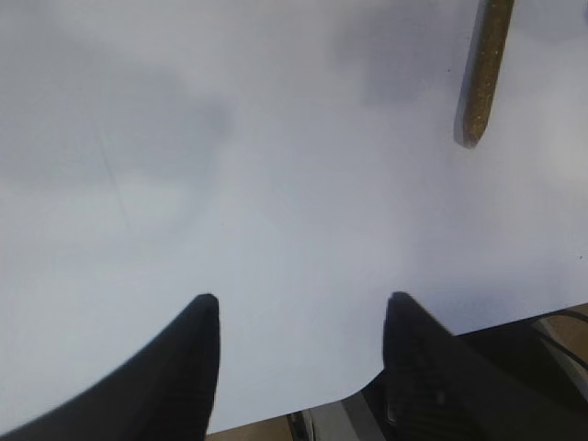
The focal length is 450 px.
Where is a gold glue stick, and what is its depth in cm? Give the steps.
Position in the image: (485, 73)
Edge pixels: (472, 70), (498, 75)
Size in the image = sqrt((498 - 472)^2 + (75 - 70)^2) = 26 px
Physical size ≈ 1.5 cm
Depth = focal length * physical size / size in the image = 450 * 1.5 / 26 = 26.0 cm
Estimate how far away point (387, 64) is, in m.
0.266
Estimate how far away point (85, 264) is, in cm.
26.8
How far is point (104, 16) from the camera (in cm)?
24.6
